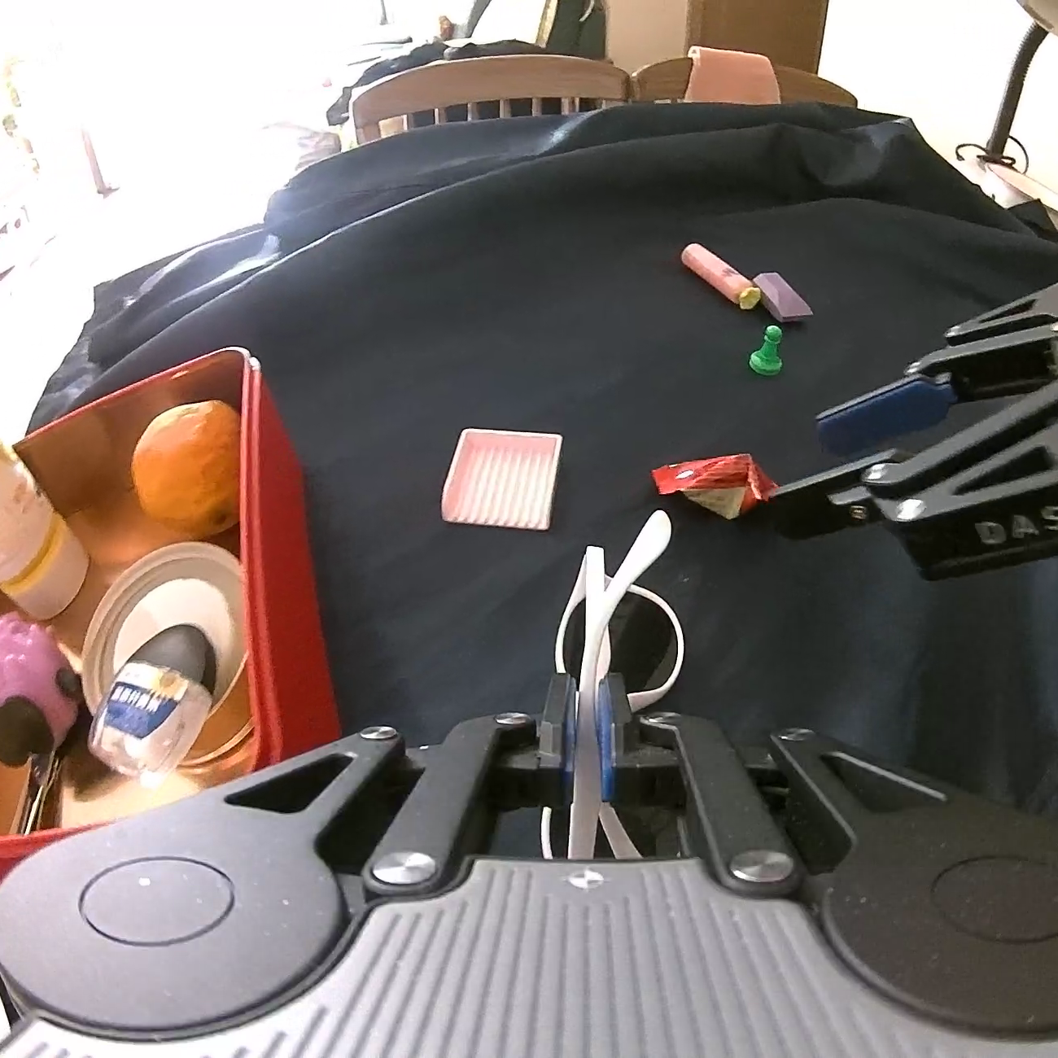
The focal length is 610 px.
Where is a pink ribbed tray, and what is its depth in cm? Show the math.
Position in the image: (502, 480)
Edges: (448, 473), (555, 483)
Span in the image = √((555 - 448)² + (483 - 473)²) = 107 px
True span ≈ 4.4 cm
Depth = focal length · true span / span in the image = 610 · 4.4 / 107 = 25.1 cm
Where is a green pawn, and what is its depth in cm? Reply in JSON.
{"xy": [766, 349], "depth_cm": 29.0}
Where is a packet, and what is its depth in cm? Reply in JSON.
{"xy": [714, 483], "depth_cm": 22.6}
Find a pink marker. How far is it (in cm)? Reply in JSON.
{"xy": [717, 272], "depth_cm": 33.3}
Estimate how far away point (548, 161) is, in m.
0.333
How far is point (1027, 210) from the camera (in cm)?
38.6
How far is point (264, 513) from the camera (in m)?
0.176
